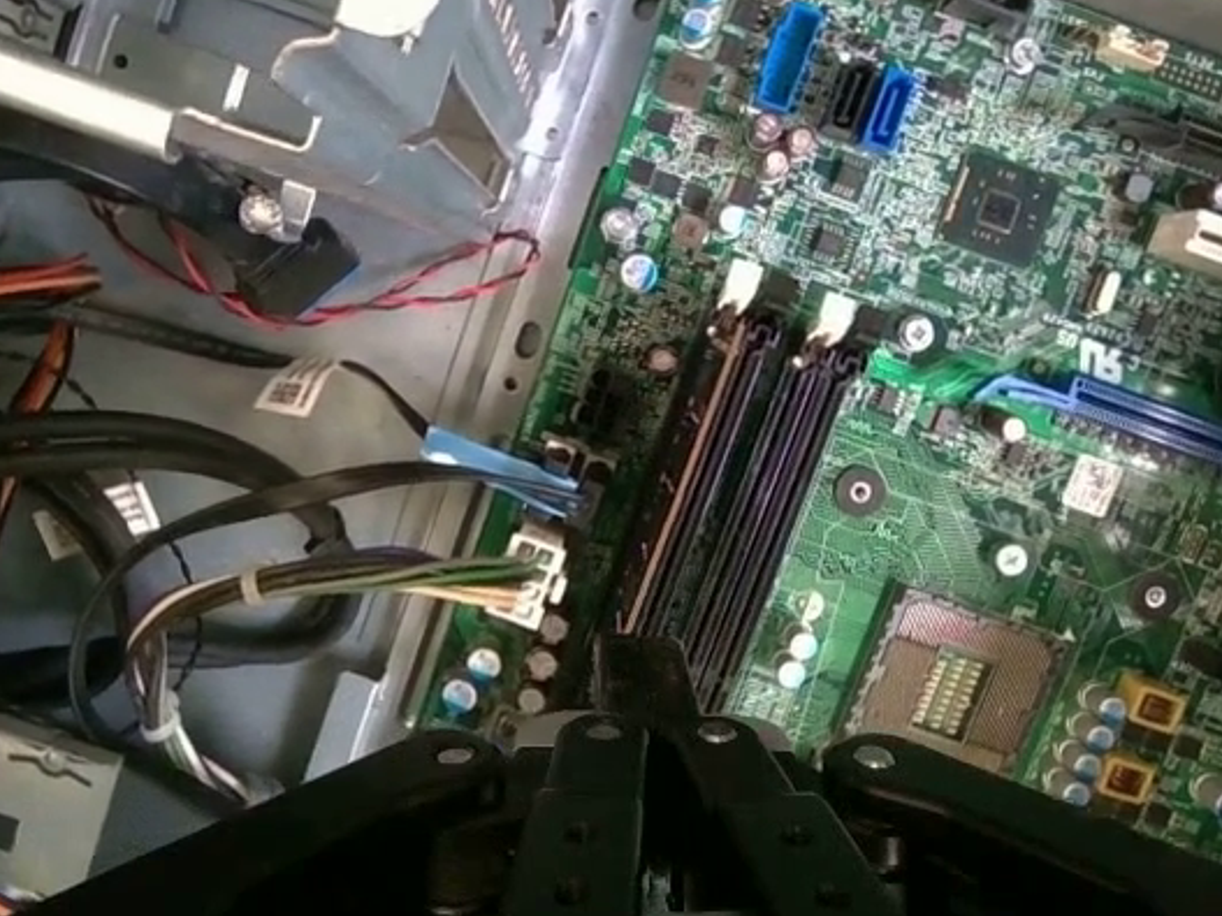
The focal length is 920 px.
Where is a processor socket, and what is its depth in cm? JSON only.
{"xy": [956, 687], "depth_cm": 21.9}
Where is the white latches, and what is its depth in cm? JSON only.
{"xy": [740, 288], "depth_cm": 19.2}
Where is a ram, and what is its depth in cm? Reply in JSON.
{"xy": [703, 478], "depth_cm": 20.9}
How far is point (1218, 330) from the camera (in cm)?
21.0
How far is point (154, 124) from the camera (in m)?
0.079
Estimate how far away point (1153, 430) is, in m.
0.202
